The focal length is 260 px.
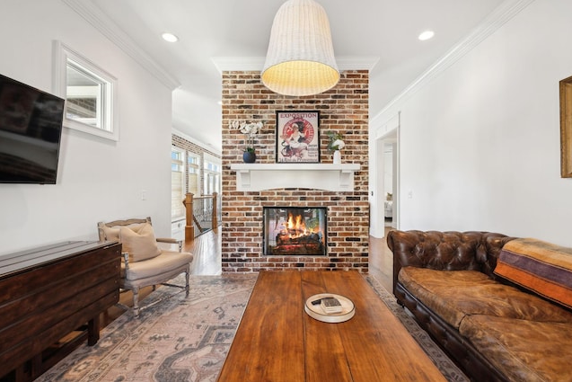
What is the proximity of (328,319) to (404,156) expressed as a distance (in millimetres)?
3874

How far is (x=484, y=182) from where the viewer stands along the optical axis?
2.70 m

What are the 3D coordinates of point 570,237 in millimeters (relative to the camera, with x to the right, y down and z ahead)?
(2105, 346, 1884)

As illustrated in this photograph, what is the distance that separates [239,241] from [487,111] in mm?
3240

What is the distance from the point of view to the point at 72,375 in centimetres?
160

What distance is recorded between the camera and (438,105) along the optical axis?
348 cm

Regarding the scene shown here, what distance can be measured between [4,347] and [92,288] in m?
0.59

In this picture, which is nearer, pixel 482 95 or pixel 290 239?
pixel 482 95

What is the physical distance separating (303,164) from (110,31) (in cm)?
250

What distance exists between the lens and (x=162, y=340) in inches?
78.2

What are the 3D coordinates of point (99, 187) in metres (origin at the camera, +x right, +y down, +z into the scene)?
(-1.85, -0.04, 2.54)

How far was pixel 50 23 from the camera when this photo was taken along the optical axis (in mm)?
2030

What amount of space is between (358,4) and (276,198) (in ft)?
7.48

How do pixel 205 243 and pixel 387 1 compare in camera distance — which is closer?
pixel 387 1

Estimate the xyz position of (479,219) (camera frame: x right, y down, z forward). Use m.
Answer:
(2.10, 0.31, 2.77)

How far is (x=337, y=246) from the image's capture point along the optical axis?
11.4 ft

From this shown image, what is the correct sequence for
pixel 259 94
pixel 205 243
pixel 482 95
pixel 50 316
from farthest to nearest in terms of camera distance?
pixel 205 243 → pixel 259 94 → pixel 482 95 → pixel 50 316

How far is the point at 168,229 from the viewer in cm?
387

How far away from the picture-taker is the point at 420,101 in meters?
3.95

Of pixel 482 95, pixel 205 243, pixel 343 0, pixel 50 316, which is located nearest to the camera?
pixel 50 316

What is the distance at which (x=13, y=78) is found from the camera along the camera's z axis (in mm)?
1775

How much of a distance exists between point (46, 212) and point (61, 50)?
1324 mm

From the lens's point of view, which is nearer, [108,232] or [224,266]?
[108,232]
